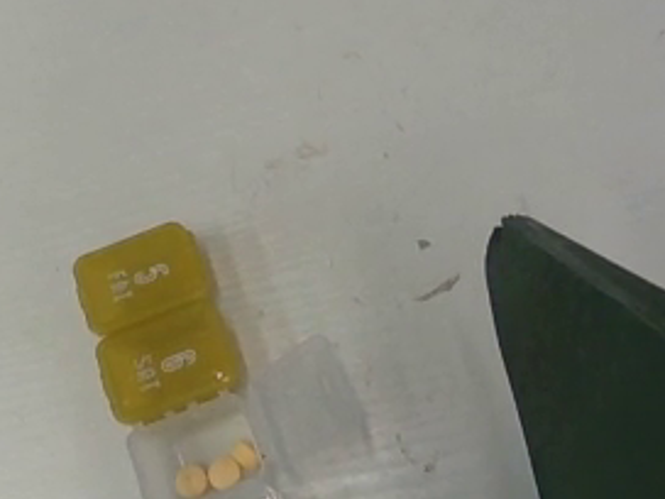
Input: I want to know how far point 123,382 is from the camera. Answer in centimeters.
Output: 29.8 cm
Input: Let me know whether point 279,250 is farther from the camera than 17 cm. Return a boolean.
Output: true
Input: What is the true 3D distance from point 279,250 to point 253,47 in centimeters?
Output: 8.3 cm
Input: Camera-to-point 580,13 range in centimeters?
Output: 35.6 cm
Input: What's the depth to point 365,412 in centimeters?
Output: 31.6 cm
